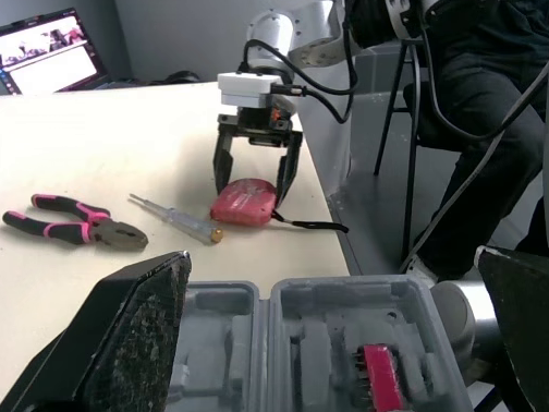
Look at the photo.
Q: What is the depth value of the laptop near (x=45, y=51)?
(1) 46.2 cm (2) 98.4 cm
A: 2
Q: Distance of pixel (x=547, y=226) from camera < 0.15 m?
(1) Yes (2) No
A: 2
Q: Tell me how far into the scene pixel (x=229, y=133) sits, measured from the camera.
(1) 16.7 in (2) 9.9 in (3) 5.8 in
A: 1
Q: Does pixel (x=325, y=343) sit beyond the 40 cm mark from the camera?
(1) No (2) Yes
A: 1
